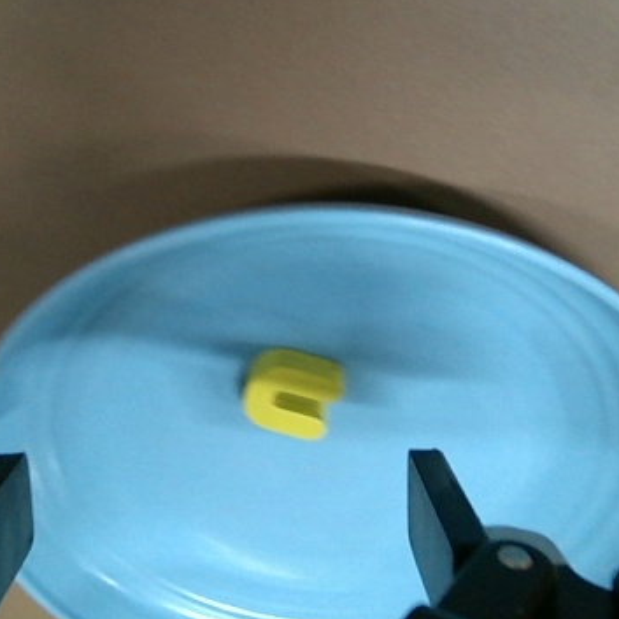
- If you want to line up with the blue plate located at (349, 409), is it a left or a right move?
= right
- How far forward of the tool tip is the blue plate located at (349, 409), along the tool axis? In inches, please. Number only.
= 0.8
